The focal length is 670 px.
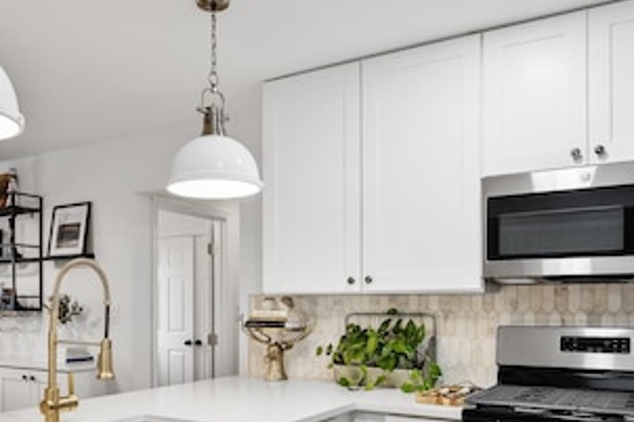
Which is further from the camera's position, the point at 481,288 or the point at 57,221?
the point at 57,221

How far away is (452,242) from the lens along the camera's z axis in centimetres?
284

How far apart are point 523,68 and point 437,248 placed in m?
0.78

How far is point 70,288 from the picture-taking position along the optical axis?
4682 millimetres

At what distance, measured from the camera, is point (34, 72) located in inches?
128

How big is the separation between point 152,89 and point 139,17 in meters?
0.90

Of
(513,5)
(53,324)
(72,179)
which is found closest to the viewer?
(53,324)

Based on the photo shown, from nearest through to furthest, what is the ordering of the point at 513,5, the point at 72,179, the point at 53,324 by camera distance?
the point at 53,324, the point at 513,5, the point at 72,179

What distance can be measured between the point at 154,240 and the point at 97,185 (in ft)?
2.09

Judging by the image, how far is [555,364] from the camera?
2.74m

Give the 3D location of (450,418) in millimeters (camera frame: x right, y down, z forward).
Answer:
(487, 770, 2431)

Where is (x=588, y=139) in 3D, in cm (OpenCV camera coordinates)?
(100, -25, 265)

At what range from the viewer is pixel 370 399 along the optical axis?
8.83 ft

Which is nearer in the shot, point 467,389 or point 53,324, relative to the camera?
point 53,324

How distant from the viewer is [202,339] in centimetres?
537

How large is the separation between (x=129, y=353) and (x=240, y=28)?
2.45m

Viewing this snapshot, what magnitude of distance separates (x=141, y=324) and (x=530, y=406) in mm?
2781

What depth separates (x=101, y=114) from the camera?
4.00m

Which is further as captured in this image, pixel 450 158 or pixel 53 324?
pixel 450 158

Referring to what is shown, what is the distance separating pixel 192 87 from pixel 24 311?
102 inches

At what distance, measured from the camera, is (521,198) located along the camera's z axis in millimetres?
2700

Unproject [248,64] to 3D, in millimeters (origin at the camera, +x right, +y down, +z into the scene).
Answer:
(-329, -670, 3196)

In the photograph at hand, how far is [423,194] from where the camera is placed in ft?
9.65
